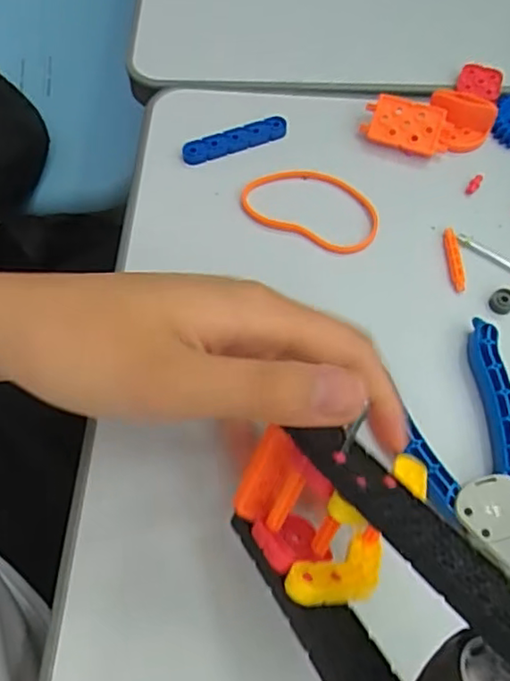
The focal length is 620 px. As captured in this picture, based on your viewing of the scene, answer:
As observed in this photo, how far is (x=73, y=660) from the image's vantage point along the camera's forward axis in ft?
0.781

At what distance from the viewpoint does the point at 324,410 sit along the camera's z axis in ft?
0.601

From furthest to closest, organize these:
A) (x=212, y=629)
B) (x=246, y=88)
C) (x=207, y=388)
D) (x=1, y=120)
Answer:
(x=1, y=120), (x=246, y=88), (x=212, y=629), (x=207, y=388)

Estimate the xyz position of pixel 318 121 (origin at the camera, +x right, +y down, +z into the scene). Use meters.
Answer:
(0.037, -0.127, 0.369)

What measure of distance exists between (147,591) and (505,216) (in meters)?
0.264

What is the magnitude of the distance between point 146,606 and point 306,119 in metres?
0.276

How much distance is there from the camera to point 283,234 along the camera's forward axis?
33.5cm

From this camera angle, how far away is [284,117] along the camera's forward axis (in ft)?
1.210

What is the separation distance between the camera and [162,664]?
239 mm

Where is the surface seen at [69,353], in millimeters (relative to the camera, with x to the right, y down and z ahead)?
(-59, 4, 198)

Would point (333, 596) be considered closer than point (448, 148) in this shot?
Yes

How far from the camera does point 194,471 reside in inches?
10.81

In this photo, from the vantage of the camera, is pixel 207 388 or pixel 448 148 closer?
pixel 207 388

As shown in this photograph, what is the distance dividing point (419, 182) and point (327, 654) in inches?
10.10

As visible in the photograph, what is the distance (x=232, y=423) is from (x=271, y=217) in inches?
5.07

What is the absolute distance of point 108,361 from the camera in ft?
0.632

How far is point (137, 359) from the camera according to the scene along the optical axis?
0.624ft

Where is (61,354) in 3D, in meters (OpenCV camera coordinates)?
(-0.061, 0.004, 0.199)

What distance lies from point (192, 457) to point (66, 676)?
98 mm

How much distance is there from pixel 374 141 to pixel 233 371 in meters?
0.223

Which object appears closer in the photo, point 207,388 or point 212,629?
point 207,388

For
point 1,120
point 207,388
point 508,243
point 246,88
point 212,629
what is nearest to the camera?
point 207,388

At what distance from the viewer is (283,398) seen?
185mm
